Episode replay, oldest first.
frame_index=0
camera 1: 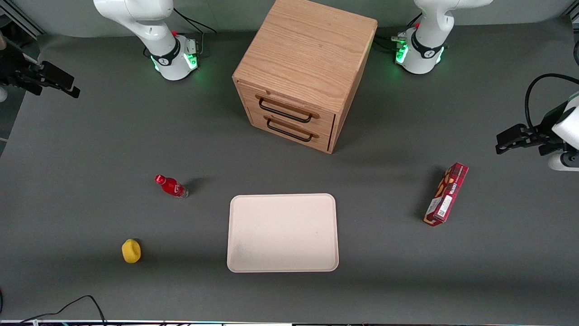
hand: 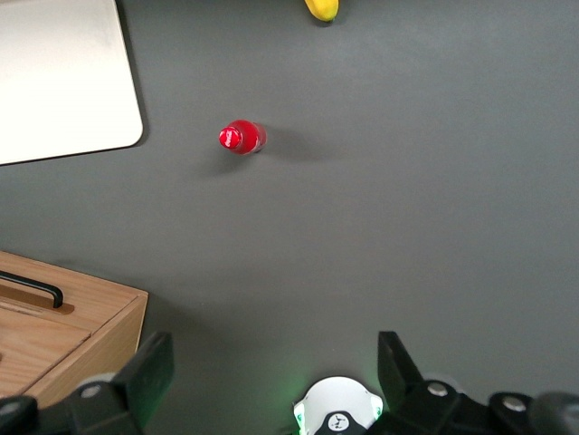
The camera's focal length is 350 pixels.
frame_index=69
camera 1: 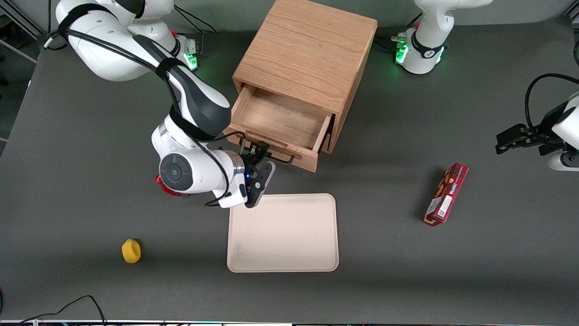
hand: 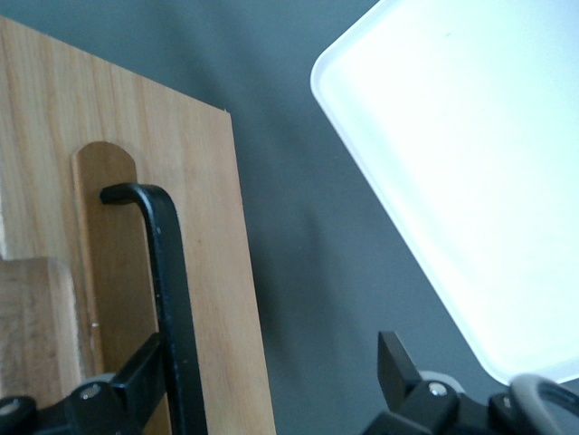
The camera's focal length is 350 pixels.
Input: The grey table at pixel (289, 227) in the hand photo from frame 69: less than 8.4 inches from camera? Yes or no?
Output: No.
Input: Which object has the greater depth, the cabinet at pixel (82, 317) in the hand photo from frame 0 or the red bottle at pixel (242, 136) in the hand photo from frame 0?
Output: The cabinet.
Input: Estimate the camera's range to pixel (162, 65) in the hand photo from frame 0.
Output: Around 24.0 inches.
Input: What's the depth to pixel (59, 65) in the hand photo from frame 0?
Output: Around 24.1 inches.
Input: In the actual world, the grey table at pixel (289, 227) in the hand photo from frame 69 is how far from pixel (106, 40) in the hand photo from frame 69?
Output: Around 17.0 inches.
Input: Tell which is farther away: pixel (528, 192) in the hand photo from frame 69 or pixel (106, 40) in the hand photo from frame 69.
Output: Pixel (106, 40) in the hand photo from frame 69.
